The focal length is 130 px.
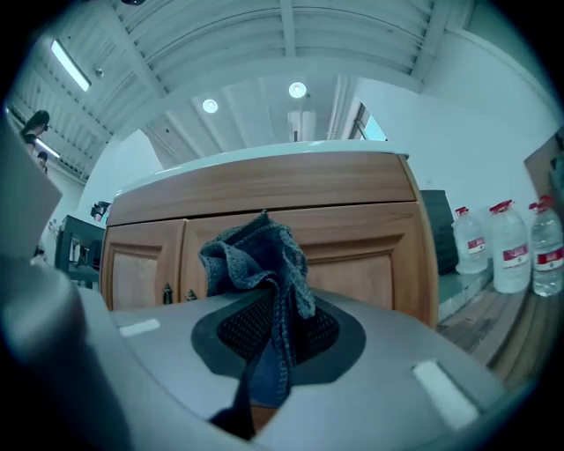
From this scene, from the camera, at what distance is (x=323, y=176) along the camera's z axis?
0.137 m

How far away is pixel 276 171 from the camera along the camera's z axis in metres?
0.145

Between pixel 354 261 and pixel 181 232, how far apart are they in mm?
190

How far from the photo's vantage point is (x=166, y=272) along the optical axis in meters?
0.122

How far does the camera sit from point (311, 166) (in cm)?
14.2

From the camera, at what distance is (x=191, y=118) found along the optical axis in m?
4.404

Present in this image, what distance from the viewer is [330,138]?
4.726 metres

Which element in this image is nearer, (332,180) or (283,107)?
(332,180)

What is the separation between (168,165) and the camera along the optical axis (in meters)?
6.010

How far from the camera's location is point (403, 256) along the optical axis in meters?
0.104

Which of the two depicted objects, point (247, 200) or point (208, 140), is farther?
point (208, 140)

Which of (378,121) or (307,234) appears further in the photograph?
(378,121)

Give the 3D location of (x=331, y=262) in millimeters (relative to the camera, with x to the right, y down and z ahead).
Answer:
(45, 39, 114)

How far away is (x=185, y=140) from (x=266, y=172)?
8.369m

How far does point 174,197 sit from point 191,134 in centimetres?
802.7

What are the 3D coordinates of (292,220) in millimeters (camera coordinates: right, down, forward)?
(9, 0, 125)

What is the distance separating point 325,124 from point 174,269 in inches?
247.86
